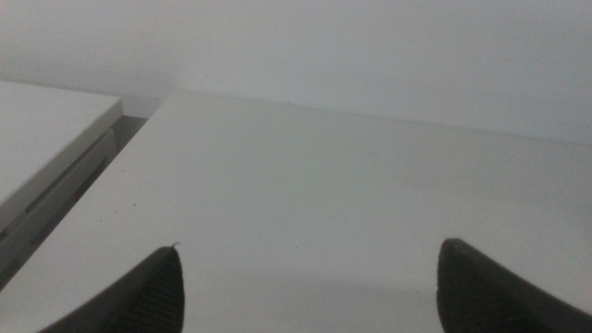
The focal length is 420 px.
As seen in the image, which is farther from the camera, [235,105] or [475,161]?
[235,105]

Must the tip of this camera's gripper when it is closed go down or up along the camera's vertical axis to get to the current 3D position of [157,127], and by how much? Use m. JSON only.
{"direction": "up", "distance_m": 0.080}

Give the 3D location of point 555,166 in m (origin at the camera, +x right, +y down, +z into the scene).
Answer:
(0.326, -0.002, 0.538)

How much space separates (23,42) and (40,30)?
0.033m

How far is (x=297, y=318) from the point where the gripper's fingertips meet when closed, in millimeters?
198

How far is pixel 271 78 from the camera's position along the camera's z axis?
23.71 inches

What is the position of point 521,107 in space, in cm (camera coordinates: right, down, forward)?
(31.8, -8.8, 60.6)

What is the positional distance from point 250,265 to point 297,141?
22.2 cm

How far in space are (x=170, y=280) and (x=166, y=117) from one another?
46.7cm

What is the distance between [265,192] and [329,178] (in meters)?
0.078

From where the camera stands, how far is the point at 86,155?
1.593ft

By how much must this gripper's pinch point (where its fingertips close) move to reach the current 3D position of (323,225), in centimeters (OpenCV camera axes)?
(1.8, 2.4, 27.2)

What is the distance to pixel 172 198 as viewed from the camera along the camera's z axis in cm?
40.1

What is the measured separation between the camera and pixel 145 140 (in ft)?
1.602

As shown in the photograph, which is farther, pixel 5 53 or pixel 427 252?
pixel 5 53

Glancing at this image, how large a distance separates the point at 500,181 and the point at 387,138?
0.483 ft

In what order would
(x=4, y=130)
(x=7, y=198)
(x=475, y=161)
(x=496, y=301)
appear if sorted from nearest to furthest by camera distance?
(x=496, y=301) → (x=7, y=198) → (x=4, y=130) → (x=475, y=161)

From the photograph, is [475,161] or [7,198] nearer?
[7,198]

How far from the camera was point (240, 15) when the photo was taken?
0.560 metres

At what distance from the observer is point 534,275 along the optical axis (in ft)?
1.205

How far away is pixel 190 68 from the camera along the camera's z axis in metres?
0.602

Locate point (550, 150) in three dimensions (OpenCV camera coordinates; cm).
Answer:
(34.3, -2.5, 57.7)

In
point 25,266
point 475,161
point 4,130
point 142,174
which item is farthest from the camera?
point 475,161

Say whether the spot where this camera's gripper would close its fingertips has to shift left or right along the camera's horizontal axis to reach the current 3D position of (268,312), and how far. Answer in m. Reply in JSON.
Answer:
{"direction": "left", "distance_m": 0.027}

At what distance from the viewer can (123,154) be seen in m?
0.456

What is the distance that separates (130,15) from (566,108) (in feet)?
2.043

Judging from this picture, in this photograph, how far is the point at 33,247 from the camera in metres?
0.411
